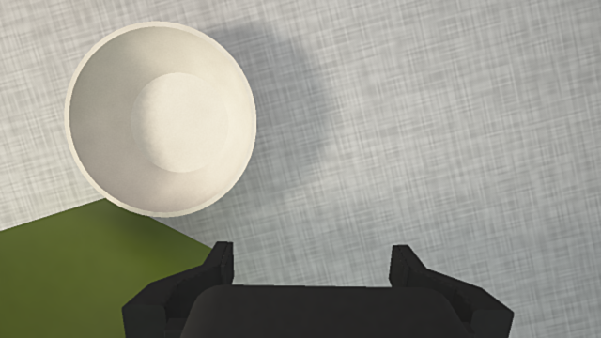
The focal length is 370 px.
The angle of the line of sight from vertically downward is 6°.
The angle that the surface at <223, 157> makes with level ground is 50°.
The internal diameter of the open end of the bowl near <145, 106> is 0.10 metres.
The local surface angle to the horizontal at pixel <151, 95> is 0°.
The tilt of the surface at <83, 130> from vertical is 26°.
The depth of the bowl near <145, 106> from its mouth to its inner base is 0.03 metres.
